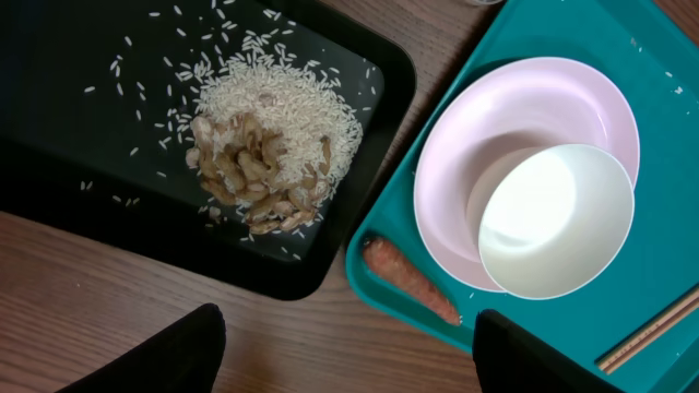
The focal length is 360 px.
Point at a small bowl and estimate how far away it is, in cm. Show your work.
Position in the image: (554, 225)
Endpoints: (549, 148), (562, 295)
Size in the image = √((562 − 549)² + (295 − 148)²) = 148 px
Real size ≈ 11.5 cm
Distance = focal length × real size ÷ size in the image = 360 × 11.5 ÷ 148 = 28.0 cm
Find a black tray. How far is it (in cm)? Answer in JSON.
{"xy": [71, 131], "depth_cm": 23.3}
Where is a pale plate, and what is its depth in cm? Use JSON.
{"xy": [544, 103], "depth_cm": 26.7}
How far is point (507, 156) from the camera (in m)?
0.27
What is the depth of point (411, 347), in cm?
33.0
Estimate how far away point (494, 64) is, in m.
0.26
